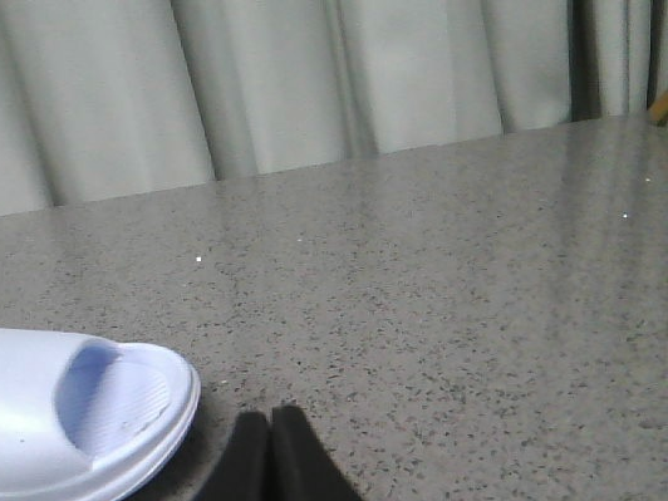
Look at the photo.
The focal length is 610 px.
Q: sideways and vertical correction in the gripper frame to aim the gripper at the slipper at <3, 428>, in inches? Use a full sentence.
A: Aligning the claw with the slipper at <3, 428> in the gripper frame takes 3.6 inches to the left and 2.0 inches down.
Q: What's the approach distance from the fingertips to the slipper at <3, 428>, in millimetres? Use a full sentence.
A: The gripper's remaining advance to be level with the slipper at <3, 428> is 87 millimetres.
